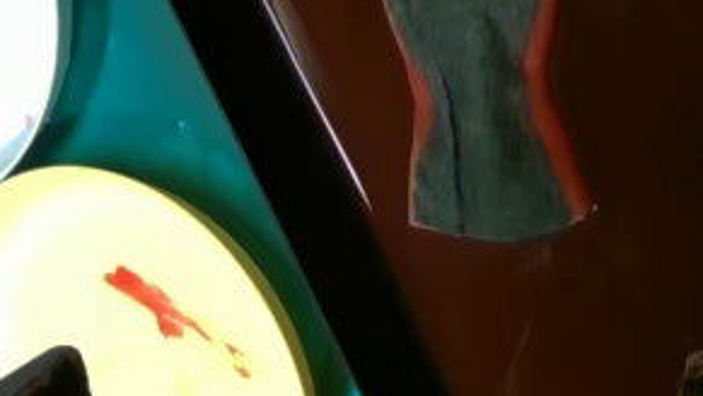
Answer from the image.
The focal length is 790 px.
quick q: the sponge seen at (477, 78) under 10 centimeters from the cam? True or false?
false
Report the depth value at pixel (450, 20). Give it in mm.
Approximately 213 millimeters.
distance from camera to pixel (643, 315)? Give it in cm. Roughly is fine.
Depth: 24 centimeters.
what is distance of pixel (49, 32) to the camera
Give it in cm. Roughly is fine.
Around 29 centimeters.
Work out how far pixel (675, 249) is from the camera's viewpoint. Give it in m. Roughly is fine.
Looks like 0.24 meters.
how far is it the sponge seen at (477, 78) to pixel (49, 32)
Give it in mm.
Estimated: 167 millimeters.
